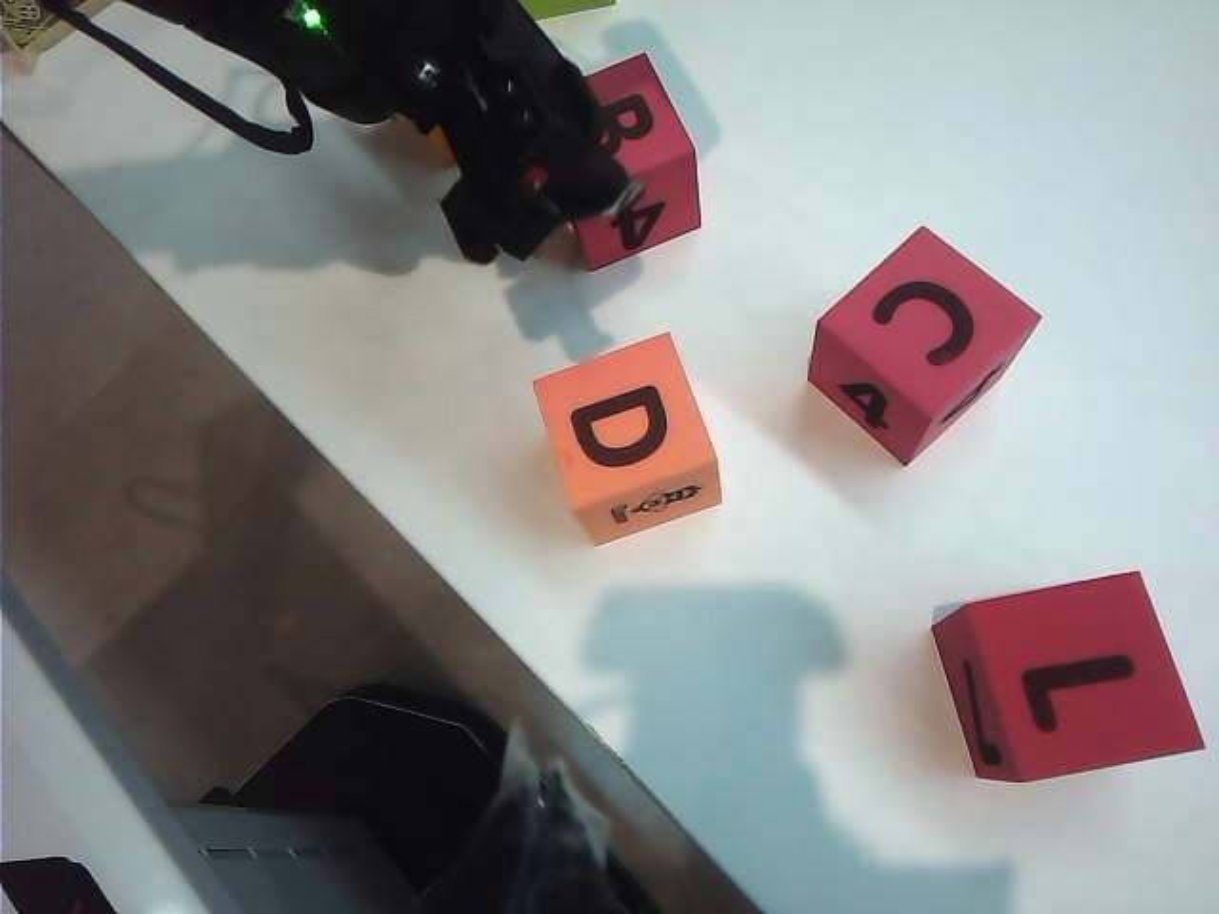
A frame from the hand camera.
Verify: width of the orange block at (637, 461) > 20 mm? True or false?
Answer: true
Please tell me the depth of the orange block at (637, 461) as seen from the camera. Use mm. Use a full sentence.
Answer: The image puts the orange block at (637, 461) at a depth of 284 mm.
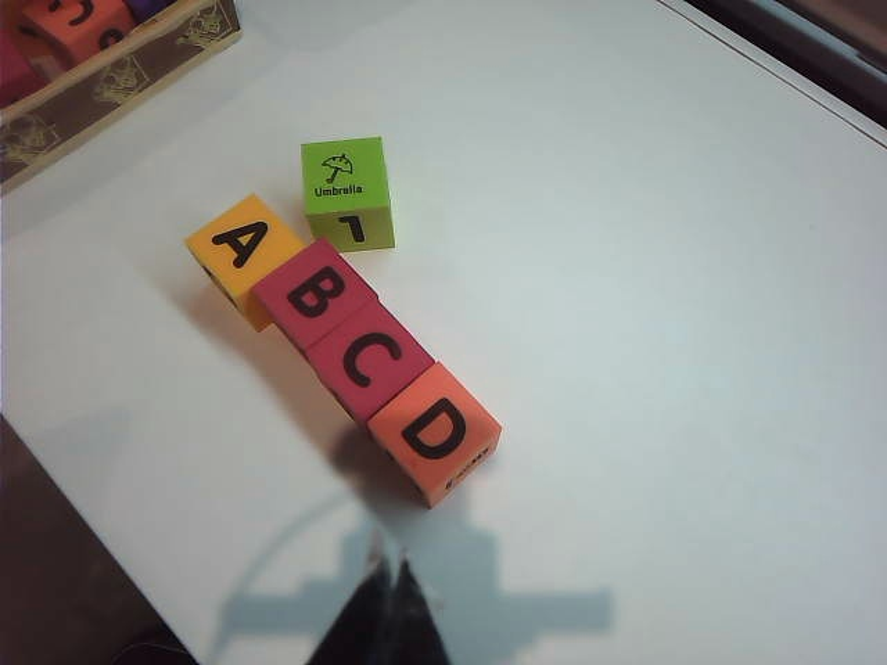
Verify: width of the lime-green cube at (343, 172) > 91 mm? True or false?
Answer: false
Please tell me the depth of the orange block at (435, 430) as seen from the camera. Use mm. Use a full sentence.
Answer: The image puts the orange block at (435, 430) at a depth of 324 mm.
